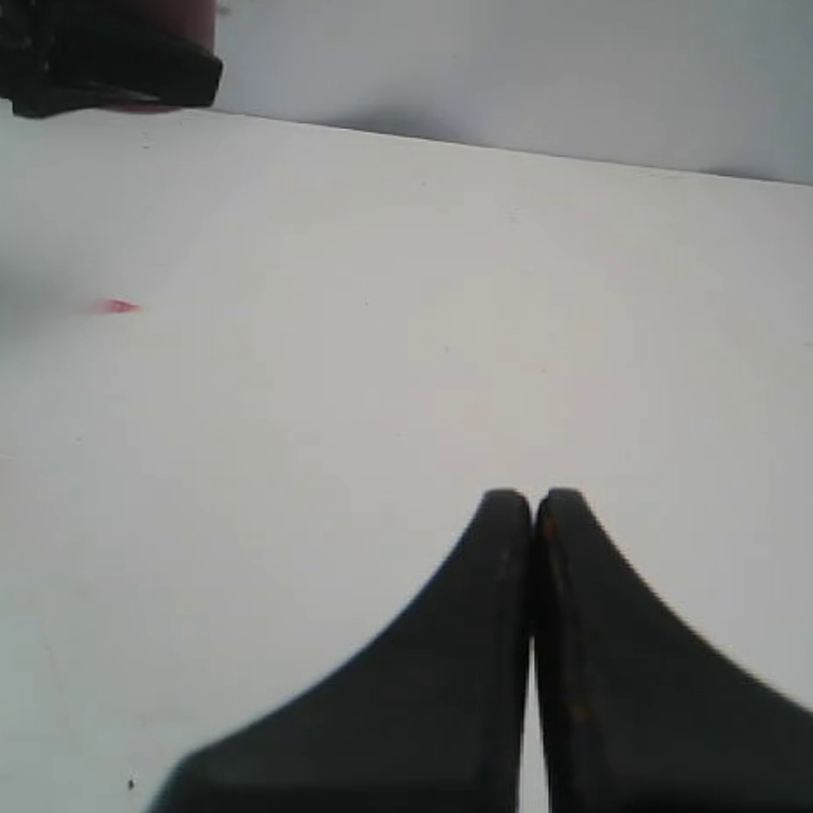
### Tell me the sideways distance I'd have to cover to line up with the droplet seen at (119, 307). Use centimeters. Just the number. Positive means left.
20.9

### Advance the TCP 70 cm along its approach direction: would it remain short of the droplet seen at (119, 307)? Write 1 for yes and 0 for no.
0

